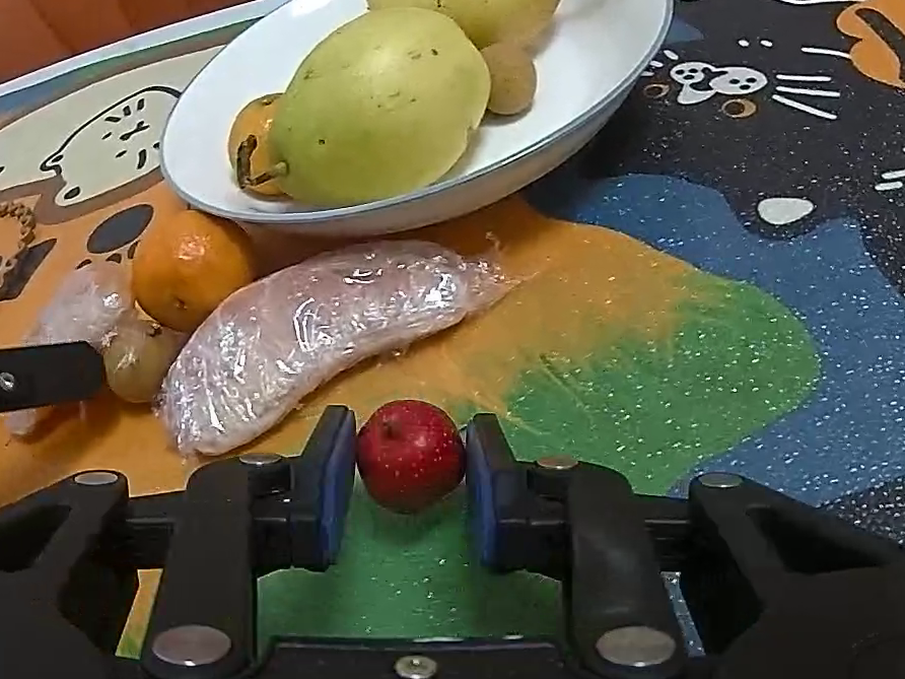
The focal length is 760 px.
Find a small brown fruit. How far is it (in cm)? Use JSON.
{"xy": [508, 63], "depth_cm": 27.3}
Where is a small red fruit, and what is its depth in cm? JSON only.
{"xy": [407, 453], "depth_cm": 13.2}
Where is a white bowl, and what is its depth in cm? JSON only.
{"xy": [610, 22], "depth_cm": 27.8}
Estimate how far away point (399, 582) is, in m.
0.167
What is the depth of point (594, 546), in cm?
7.8
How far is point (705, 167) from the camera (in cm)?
23.7
